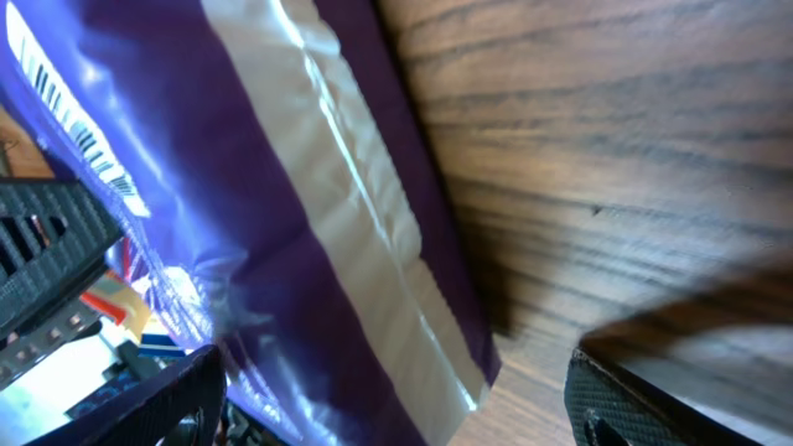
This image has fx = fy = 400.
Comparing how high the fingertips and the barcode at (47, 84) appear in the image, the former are lower.
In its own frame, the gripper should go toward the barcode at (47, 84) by 5.6 centimetres to the left and 6.4 centimetres up.
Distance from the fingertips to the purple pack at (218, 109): 6.7 centimetres.
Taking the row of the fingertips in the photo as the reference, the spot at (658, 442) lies below it.
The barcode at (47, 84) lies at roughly 6.5 centimetres from the camera.
